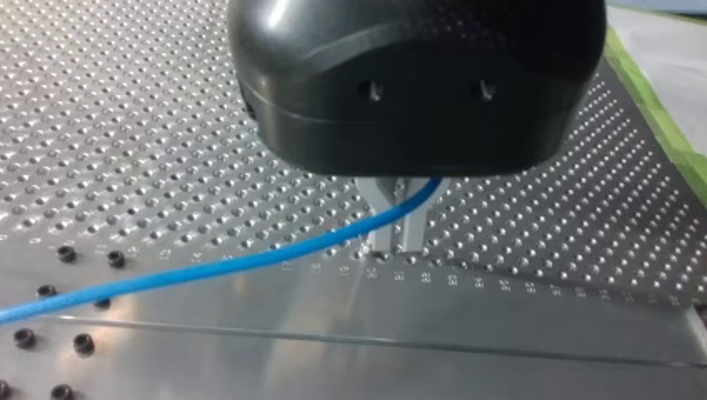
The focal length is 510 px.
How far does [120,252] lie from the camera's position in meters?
0.325

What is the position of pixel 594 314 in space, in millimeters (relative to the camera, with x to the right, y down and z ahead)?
(171, 71, 369)

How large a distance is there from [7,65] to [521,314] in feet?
1.561

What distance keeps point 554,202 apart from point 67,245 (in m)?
0.383

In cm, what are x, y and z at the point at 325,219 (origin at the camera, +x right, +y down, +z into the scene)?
(-2.5, 0.3, 38.6)

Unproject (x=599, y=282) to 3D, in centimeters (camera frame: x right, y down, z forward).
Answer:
(18.5, 5.1, 39.2)

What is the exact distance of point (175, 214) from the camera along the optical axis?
1.188 feet

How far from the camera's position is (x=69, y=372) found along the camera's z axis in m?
0.271

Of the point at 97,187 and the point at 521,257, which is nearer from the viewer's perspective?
the point at 97,187

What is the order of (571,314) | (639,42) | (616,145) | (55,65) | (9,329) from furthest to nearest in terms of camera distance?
(639,42), (616,145), (55,65), (571,314), (9,329)

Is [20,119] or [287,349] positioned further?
[20,119]

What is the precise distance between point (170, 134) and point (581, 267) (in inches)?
13.74

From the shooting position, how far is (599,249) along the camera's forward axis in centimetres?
41.9

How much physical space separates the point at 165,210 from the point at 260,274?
0.286ft

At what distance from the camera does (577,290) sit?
1.254ft

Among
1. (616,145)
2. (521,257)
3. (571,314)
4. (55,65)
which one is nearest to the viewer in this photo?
(571,314)

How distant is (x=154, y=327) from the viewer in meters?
0.298

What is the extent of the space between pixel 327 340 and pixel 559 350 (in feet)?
0.512

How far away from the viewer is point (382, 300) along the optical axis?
1.123ft

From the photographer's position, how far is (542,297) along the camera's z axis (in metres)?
0.371

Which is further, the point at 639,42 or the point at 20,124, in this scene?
the point at 639,42

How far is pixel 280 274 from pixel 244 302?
0.033m

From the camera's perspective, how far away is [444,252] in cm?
38.6
